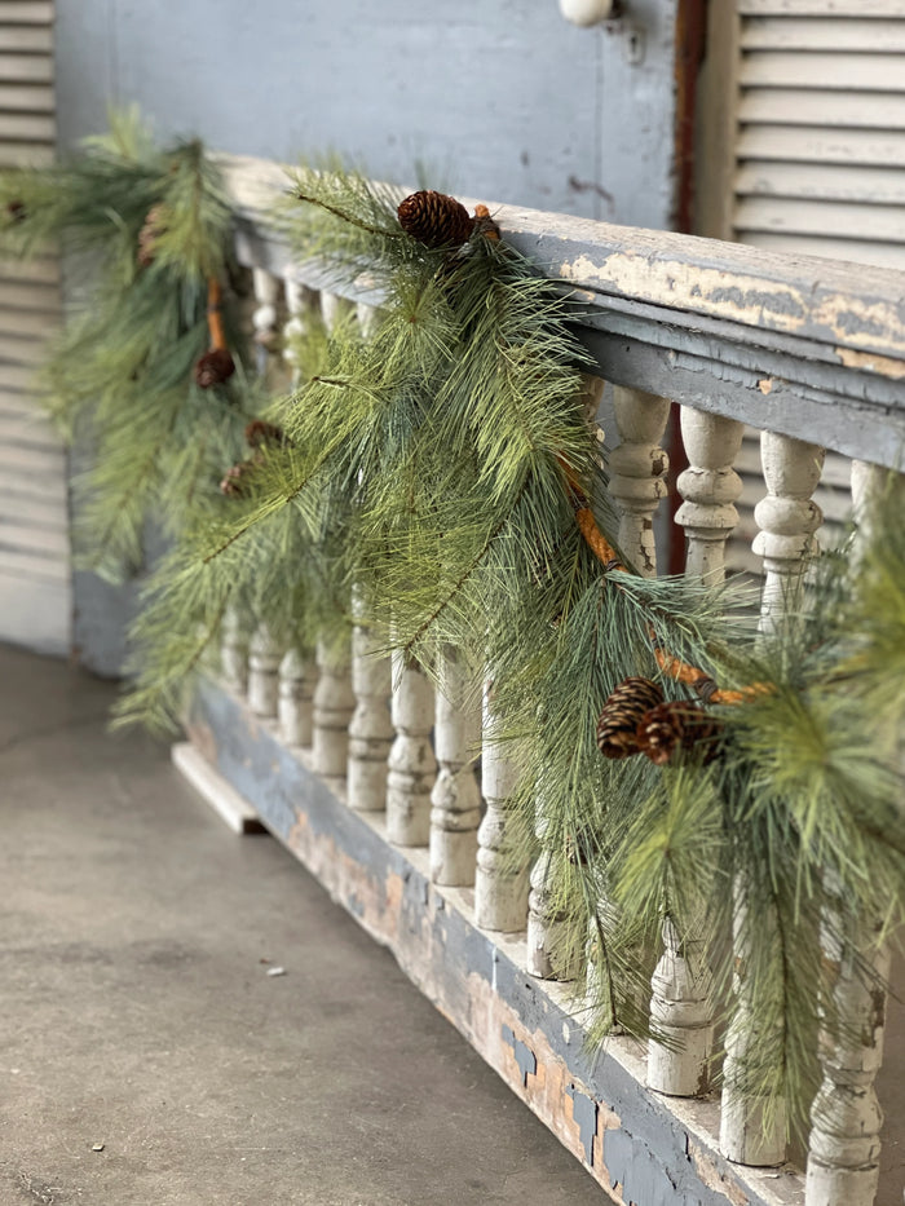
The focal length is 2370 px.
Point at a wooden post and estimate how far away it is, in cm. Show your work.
Pixel: (689, 950)
Edges: (679, 1095), (710, 418)
Size in pixels = sqrt((710 - 679)^2 + (1095 - 418)^2) = 678 px
True size: about 53.7 cm
Depth = focal length * true size / size in pixels = 2370 * 53.7 / 678 = 187.7 cm
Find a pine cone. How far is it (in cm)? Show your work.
Pixel: (626, 716)
Edges: (605, 756), (645, 679)
Size in pixels = sqrt((645 - 605)^2 + (756 - 679)^2) = 87 px
True size: about 6.1 cm
Depth = focal length * true size / size in pixels = 2370 * 6.1 / 87 = 166.2 cm
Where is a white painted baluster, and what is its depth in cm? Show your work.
Pixel: (782, 597)
Edges: (741, 1161), (787, 437)
Size in pixels = sqrt((787 - 741)^2 + (1161 - 437)^2) = 725 px
True size: about 53.7 cm
Depth = focal length * true size / size in pixels = 2370 * 53.7 / 725 = 175.5 cm
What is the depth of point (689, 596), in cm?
176.5
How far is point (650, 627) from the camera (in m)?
1.769
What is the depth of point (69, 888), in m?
2.630
